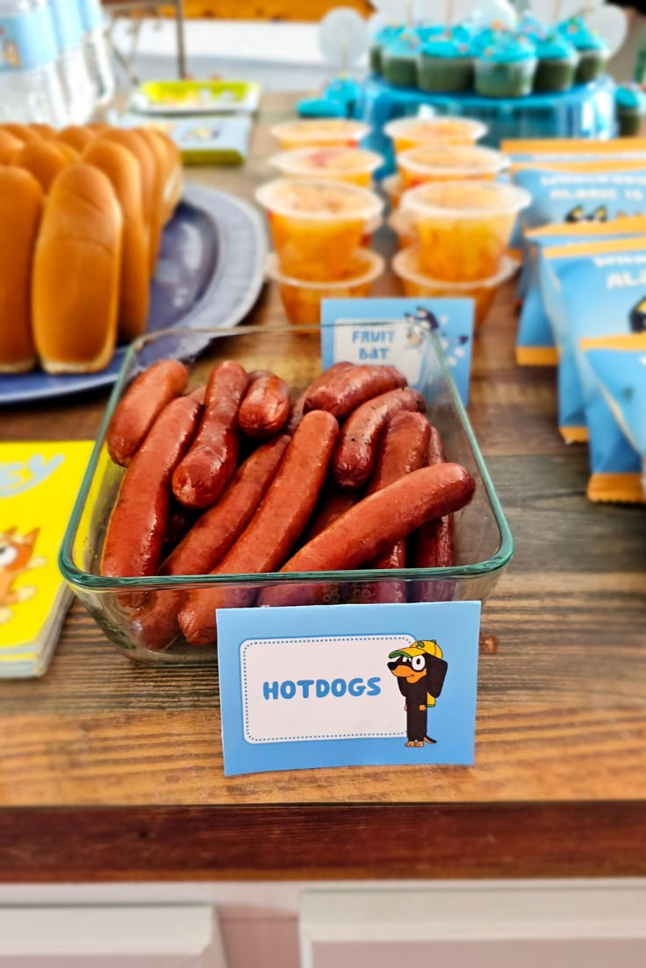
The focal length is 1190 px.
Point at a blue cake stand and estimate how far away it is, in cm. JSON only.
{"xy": [492, 113], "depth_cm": 113.9}
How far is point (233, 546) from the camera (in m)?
0.605
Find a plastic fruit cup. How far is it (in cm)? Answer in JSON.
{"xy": [318, 224], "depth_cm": 85.7}
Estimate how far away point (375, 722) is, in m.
0.589
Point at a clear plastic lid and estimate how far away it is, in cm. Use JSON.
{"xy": [465, 199], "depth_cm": 87.4}
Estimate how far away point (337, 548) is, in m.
0.585
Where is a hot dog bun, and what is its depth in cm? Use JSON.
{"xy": [76, 272], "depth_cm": 83.1}
